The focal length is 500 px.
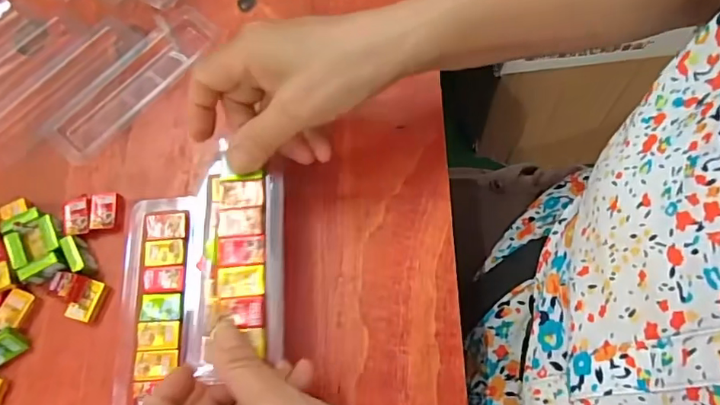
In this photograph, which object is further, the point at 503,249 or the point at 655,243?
the point at 503,249

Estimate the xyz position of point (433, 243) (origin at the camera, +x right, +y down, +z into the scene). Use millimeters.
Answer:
(48, 27, 322)

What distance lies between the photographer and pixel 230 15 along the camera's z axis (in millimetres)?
387

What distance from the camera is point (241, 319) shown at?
10.57 inches

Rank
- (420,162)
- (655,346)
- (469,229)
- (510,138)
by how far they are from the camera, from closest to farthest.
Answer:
(655,346) → (420,162) → (469,229) → (510,138)

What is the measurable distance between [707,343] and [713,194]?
58mm

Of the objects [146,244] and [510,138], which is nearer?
[146,244]

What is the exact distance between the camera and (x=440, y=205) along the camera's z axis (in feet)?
1.085

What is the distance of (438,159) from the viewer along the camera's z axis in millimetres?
342

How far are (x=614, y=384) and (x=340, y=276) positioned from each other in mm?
163

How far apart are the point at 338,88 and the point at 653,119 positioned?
155 millimetres

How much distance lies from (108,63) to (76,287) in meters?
0.173

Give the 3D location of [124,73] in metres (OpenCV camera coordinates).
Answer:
(-0.172, -0.094, 0.374)

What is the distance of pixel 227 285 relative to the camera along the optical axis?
0.277 metres

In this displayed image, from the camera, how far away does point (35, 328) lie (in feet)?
1.038

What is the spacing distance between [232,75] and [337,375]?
182 mm

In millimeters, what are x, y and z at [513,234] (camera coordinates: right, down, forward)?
(116, 24, 377)

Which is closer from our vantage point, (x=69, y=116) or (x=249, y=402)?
(x=249, y=402)

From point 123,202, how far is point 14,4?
19.4 centimetres

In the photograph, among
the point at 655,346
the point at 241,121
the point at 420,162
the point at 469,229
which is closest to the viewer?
the point at 655,346

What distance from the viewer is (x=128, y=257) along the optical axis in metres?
0.326

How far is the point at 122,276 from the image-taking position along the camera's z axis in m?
0.322

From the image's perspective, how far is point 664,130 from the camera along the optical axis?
0.765 ft
